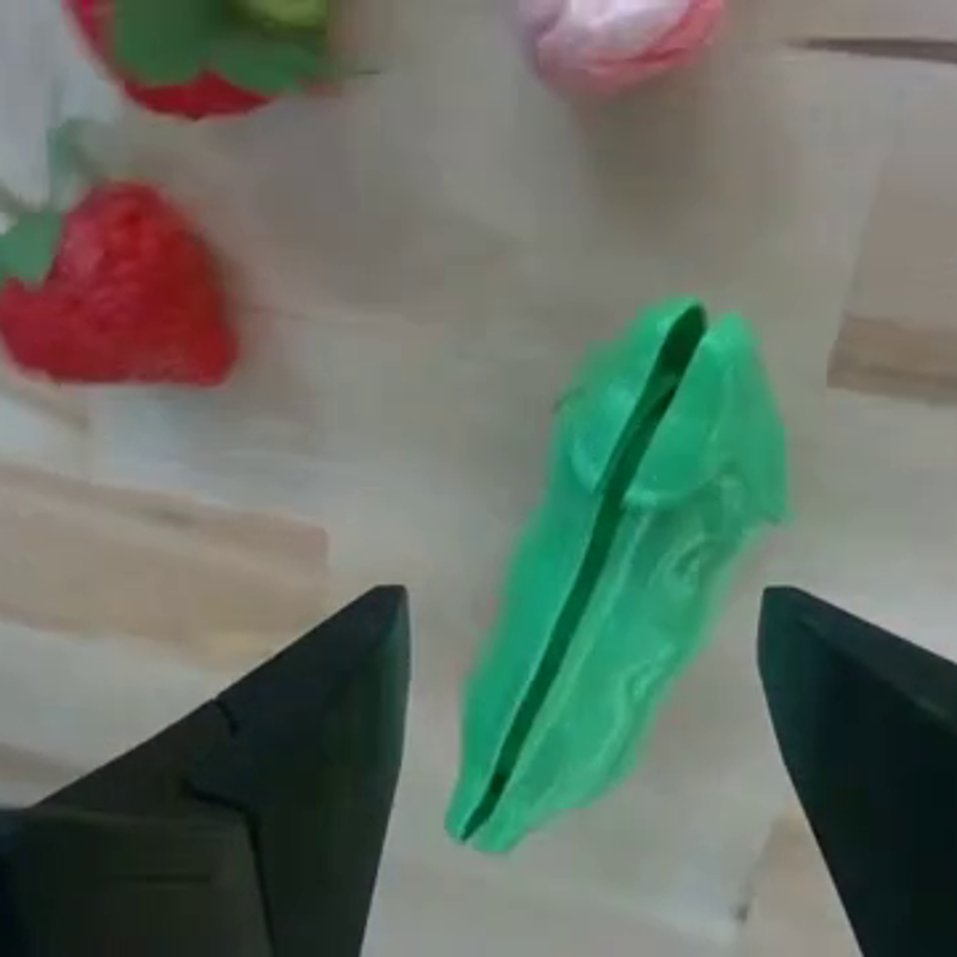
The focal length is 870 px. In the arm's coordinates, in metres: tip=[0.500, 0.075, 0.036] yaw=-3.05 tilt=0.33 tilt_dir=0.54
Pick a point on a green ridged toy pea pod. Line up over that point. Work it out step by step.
Green ridged toy pea pod: at (623, 564)
Going straight down, the gripper lands at: (622, 596)
Error right in the picture ~ 0.000 m
Error up in the picture ~ 0.005 m
Picture right, in the arm's axes = (cos(yaw), sin(yaw)) = (cos(-3.05), sin(-3.05)) = (-0.996, -0.091)
Picture up, in the arm's axes = (-sin(yaw), cos(yaw)) = (0.091, -0.996)
Move = error right * picture right + error up * picture up = 0.000 * (-0.996, -0.091) + 0.005 * (0.091, -0.996) = (0.000, -0.005) m
Target = tip + move = (0.500, 0.075) + (0.000, -0.005) = (0.500, 0.070) m
Distance to move = sqrt(0.000**2 + (-0.005)**2) = 0.005 m
Lined up before moving (within 0.02 m)? 0.005 < 0.02, so yes
